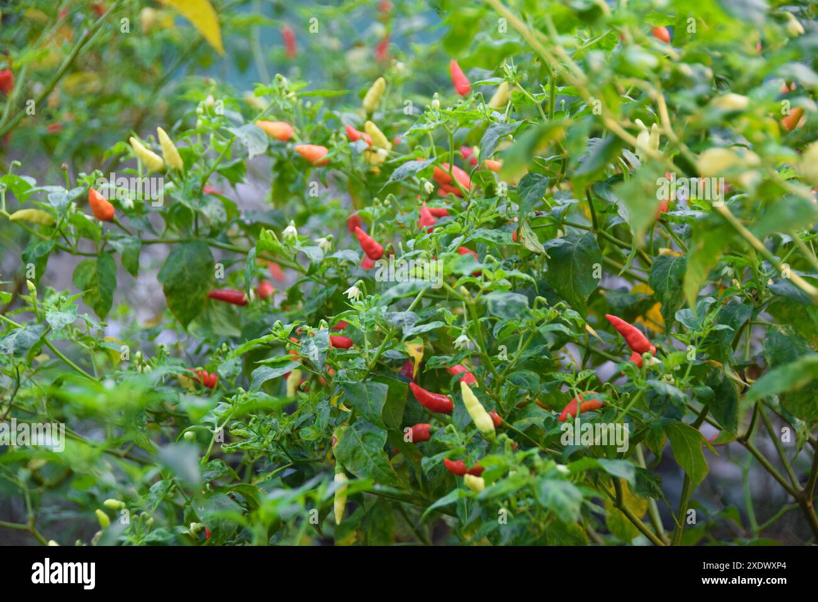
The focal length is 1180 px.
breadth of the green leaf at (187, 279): 3.6 centimeters
